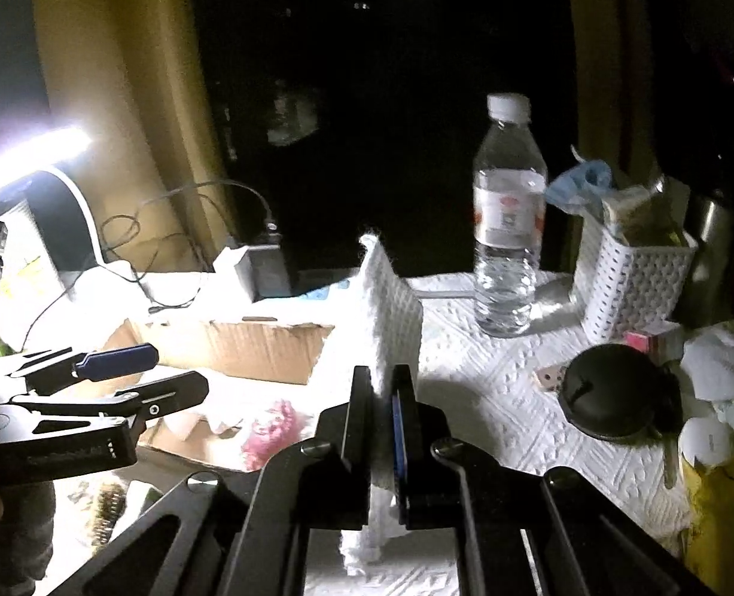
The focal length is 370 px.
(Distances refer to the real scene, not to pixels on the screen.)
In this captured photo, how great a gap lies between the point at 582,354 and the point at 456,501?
25.1 cm

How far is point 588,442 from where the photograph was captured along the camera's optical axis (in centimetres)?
23.7

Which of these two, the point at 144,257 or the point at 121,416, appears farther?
the point at 144,257

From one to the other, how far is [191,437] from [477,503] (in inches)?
11.65

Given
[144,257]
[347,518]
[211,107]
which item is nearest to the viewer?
[347,518]

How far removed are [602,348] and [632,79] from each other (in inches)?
28.01

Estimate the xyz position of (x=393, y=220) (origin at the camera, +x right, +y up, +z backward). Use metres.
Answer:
(0.047, 0.138, -0.647)

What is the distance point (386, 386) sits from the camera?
0.111m

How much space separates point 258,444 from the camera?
0.749 feet

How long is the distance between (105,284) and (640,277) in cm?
59.2

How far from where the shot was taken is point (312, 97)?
52.2cm

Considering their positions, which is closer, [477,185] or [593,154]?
[477,185]

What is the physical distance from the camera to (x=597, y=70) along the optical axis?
1.829 feet

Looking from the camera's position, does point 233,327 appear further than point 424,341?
No

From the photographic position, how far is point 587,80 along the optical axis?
57.7cm

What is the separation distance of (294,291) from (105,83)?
445 millimetres

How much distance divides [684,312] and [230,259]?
19.35 inches

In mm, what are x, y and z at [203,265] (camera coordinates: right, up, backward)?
(-312, 60, -654)

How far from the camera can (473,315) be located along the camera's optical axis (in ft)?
1.254

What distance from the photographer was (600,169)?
286 mm

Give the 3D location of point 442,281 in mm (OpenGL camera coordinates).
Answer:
(90, 19, -430)

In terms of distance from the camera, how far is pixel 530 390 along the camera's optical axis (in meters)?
0.291

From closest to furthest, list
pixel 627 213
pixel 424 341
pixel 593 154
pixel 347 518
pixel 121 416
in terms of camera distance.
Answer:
pixel 347 518 → pixel 121 416 → pixel 627 213 → pixel 424 341 → pixel 593 154
